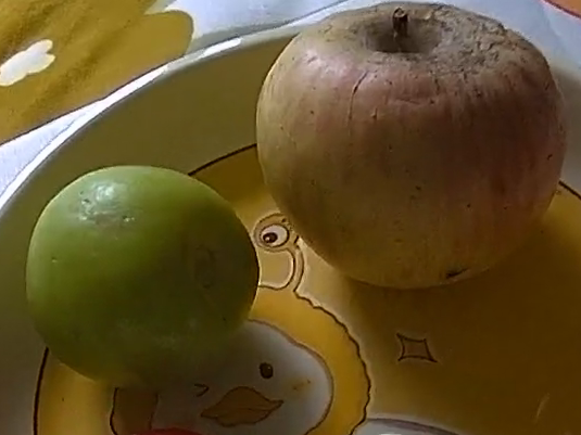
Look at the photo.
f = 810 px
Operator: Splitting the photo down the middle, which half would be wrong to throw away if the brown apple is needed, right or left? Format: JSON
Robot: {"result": "right"}
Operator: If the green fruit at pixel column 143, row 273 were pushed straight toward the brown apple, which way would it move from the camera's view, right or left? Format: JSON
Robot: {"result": "right"}
